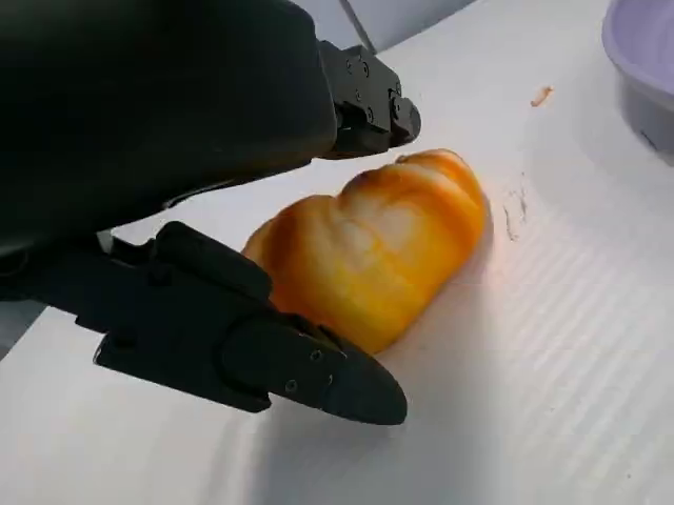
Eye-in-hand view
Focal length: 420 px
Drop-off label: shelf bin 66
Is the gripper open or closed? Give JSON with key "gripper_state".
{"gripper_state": "open"}

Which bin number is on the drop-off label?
Bin 66

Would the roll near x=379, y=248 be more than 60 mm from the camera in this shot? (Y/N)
Y

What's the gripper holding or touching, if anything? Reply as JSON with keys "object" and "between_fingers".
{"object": "bread-like item", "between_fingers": true}

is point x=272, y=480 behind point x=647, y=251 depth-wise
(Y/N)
Y

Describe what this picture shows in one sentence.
A black robot gripper is positioned around a golden-brown, bread-like item on a white surface, with part of a light purple dish at the upper right.

